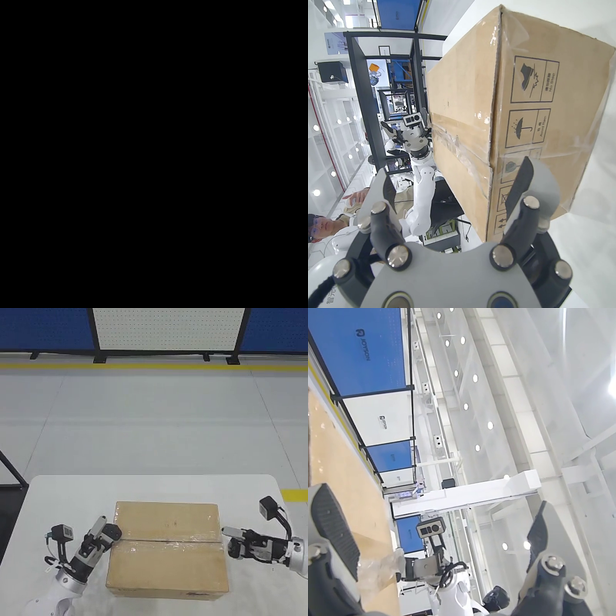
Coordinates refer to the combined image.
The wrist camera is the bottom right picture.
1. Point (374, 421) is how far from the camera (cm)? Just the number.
330
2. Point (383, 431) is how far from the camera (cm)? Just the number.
356
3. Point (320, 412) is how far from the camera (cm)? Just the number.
14
